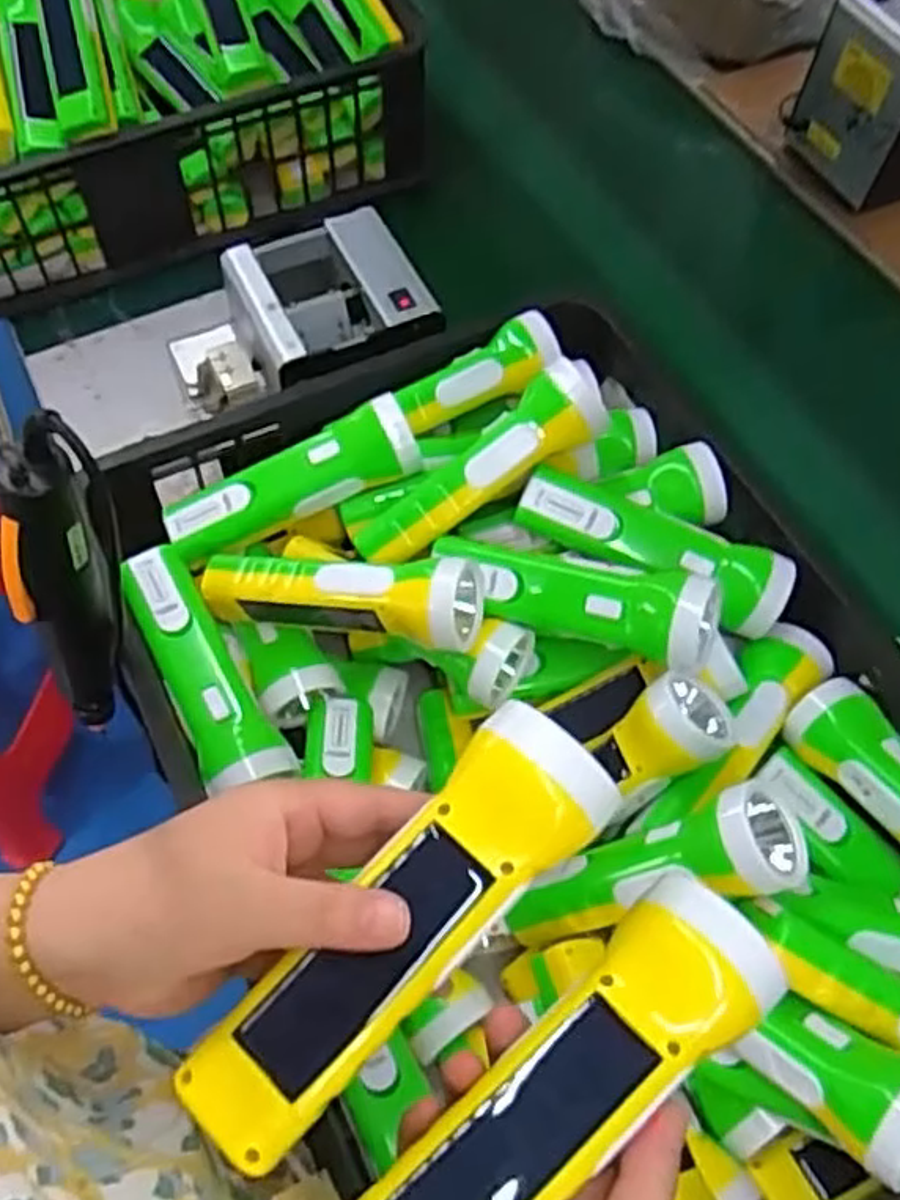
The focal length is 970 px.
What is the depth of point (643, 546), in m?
0.583
